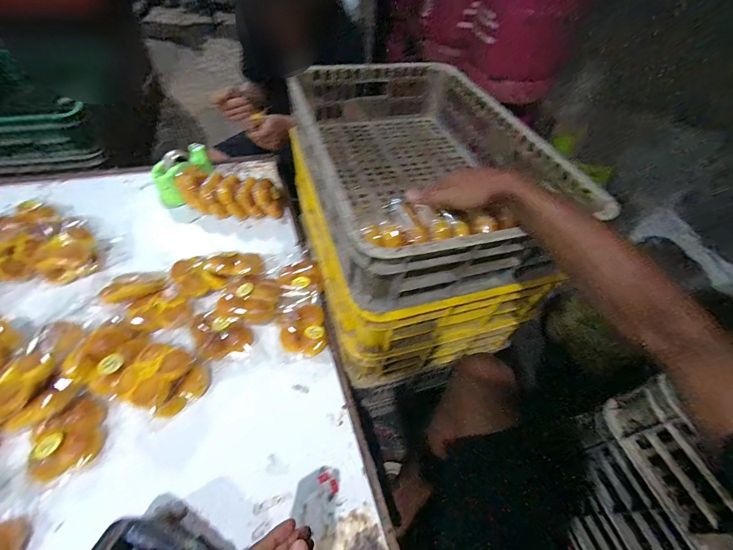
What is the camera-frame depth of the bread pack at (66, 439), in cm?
57.0
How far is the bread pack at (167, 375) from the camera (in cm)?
62.7
